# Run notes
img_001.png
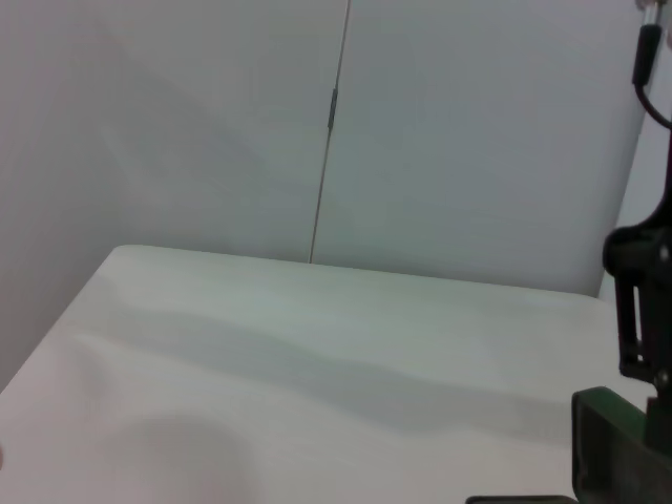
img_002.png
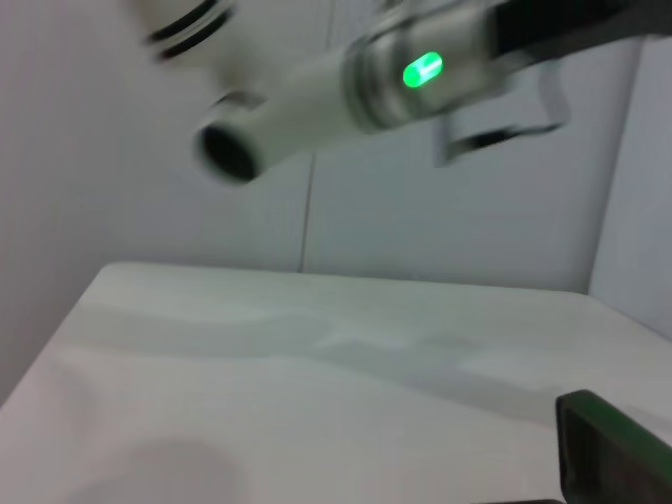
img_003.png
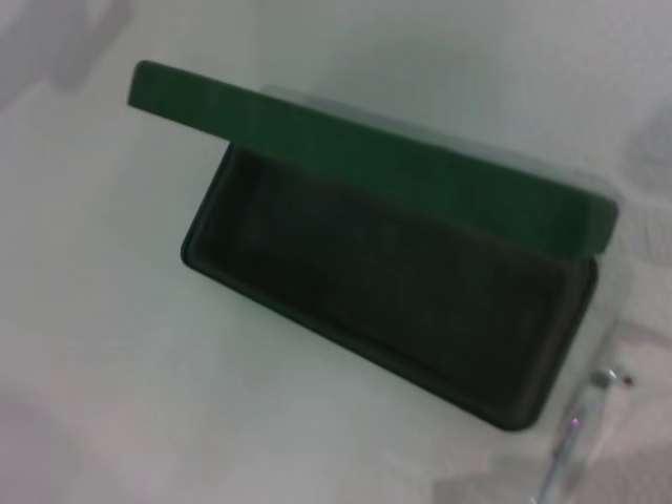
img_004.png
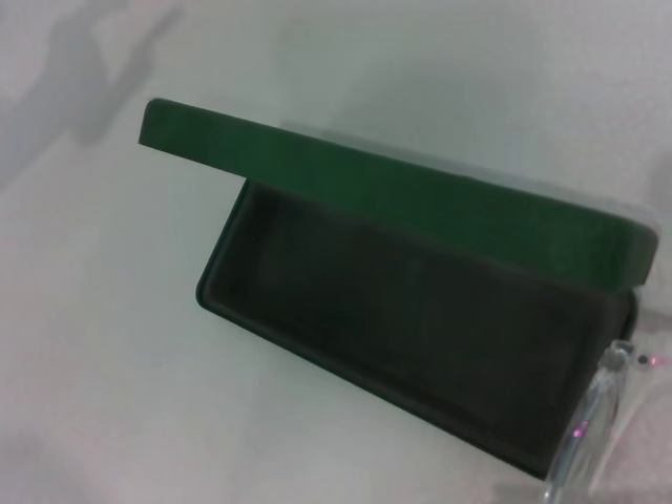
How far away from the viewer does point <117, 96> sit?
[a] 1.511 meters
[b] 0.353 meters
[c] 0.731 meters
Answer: b
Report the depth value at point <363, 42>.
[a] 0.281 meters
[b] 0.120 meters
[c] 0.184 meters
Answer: a
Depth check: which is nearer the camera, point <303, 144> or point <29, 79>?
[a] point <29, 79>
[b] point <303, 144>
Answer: b
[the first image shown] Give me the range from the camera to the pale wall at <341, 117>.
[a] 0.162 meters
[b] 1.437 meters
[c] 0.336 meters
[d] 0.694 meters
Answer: d
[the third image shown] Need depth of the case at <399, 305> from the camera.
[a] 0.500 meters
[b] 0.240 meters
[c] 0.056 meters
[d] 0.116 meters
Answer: b
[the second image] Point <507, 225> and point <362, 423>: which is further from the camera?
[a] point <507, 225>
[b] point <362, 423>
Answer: a
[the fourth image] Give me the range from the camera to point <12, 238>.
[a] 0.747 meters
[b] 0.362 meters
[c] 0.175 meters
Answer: b
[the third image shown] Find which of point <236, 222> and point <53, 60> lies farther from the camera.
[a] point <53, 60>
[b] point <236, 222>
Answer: a
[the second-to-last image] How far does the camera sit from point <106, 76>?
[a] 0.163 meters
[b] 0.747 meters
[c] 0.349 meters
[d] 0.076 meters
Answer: c
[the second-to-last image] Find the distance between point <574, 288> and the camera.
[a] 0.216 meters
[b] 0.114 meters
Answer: a
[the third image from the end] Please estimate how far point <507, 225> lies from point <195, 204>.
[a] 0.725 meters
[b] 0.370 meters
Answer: b
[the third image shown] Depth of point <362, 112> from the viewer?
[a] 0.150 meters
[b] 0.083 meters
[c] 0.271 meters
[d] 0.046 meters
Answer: c
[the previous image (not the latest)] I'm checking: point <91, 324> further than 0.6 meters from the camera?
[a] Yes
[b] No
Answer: b
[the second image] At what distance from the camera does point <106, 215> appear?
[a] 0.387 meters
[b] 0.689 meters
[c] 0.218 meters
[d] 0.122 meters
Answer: b
